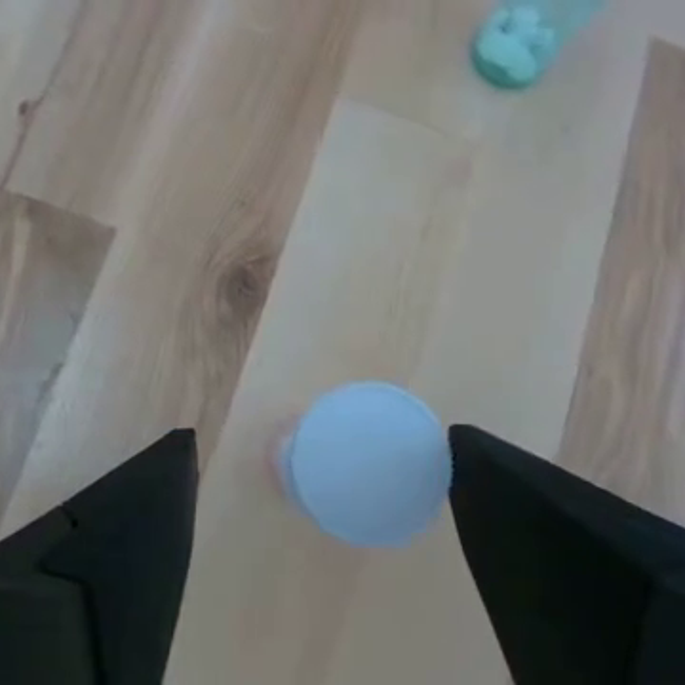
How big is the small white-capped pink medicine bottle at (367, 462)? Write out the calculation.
Physical size ≈ 2.7 cm
Edges: (311, 405), (429, 524)
Apparent size = sqrt((429 - 311)^2 + (524 - 405)^2) = 168 px
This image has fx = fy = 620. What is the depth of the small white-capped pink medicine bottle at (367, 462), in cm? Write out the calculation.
Distance = focal length * physical size / apparent size = 620 * 2.7 / 168 = 10.0 cm
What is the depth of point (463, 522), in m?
0.100
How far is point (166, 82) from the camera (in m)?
0.173
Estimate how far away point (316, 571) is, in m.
0.156
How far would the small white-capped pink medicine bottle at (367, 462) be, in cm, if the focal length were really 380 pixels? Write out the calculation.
Distance = focal length * physical size / apparent size = 380 * 2.7 / 168 = 6.1 cm
